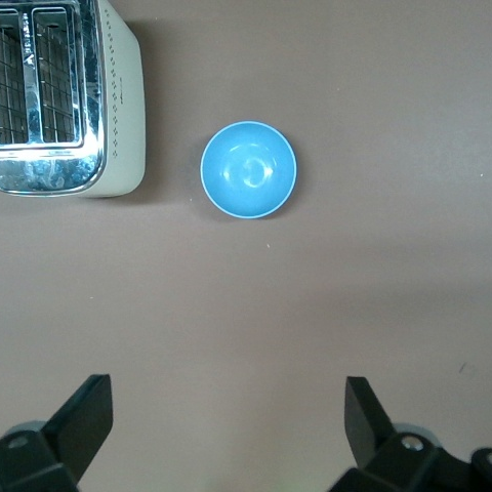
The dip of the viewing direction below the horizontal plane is 83°.
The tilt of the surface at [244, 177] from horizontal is 2°.
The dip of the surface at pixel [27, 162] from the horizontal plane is 2°.
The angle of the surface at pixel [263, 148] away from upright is 65°.
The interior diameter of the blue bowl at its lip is 0.126 m.
